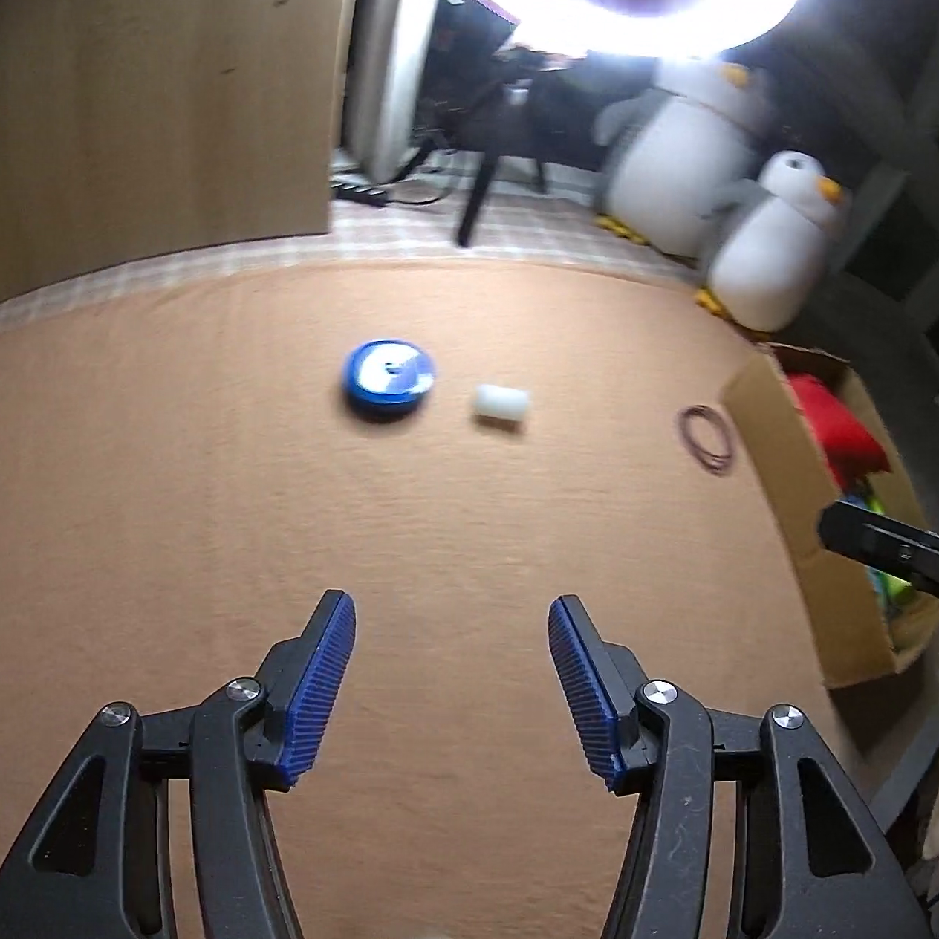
> Quick one: is the blue disc under 1 in wide? Yes or no?
No
> What distance is there between the blue disc near (389,374) and the cardboard box near (756,384)?
10.2 in
> Looking at this photo, what's the depth of the blue disc?
10.0 in
